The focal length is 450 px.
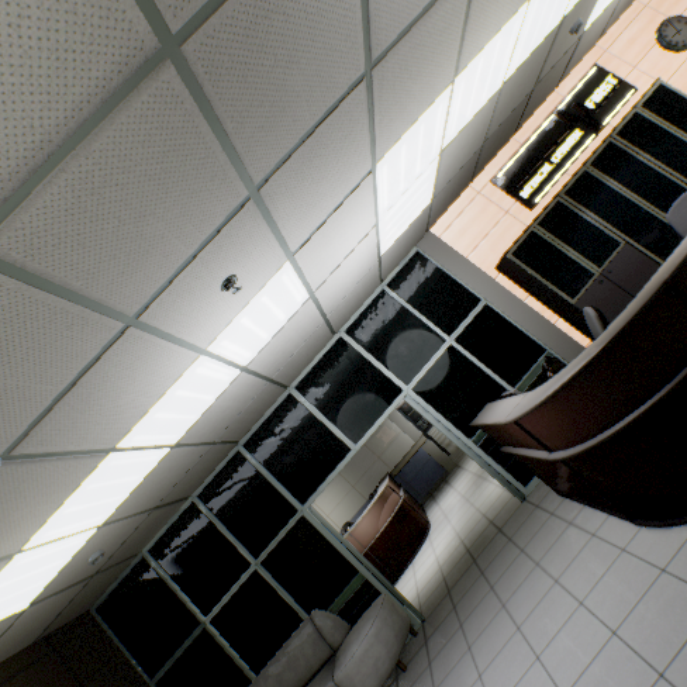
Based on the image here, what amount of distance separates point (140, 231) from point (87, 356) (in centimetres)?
80

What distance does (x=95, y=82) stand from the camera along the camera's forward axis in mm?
1465

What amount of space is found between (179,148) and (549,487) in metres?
5.36

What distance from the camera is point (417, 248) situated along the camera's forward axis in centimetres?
660

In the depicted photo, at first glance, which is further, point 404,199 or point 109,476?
point 404,199

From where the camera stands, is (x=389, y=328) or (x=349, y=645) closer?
(x=349, y=645)

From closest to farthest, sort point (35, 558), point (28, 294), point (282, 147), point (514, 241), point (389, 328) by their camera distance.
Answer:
1. point (28, 294)
2. point (282, 147)
3. point (35, 558)
4. point (514, 241)
5. point (389, 328)

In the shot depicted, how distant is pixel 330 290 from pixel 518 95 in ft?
11.1

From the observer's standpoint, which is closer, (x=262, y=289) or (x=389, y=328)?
(x=262, y=289)

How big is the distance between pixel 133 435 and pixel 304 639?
3791 mm

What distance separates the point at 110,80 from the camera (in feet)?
4.92

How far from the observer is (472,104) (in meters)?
4.42

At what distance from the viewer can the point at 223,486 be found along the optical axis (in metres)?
6.26

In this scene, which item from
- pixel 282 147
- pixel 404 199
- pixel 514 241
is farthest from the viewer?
pixel 514 241

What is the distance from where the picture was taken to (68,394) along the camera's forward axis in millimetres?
2493

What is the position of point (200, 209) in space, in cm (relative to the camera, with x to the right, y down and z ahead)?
(-74, -69, 231)

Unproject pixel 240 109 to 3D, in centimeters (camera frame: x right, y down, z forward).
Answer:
(-48, -108, 205)

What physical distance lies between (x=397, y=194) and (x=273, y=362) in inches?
87.5

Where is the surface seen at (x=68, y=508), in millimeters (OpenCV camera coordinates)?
(-2133, 1280, 3473)

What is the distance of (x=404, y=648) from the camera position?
5566 millimetres

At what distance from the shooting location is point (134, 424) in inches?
133

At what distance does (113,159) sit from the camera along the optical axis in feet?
5.62

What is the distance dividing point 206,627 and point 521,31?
7626mm
